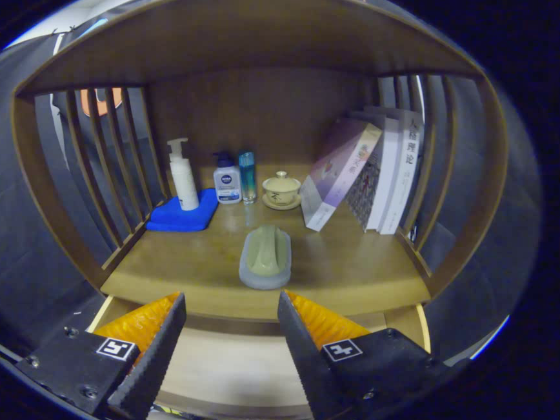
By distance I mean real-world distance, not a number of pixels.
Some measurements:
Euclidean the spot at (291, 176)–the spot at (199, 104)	291 mm
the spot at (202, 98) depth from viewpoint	374 mm
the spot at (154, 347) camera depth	60 mm
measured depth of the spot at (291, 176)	497 mm
